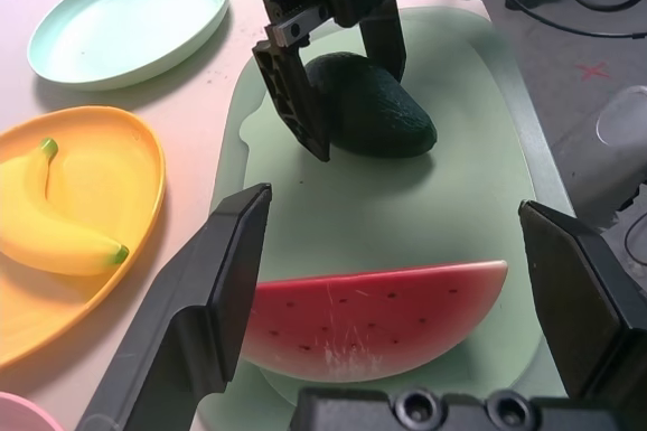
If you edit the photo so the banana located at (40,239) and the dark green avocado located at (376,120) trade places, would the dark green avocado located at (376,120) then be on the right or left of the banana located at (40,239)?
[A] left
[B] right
A
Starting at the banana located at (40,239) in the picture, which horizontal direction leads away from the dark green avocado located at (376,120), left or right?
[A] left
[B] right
A
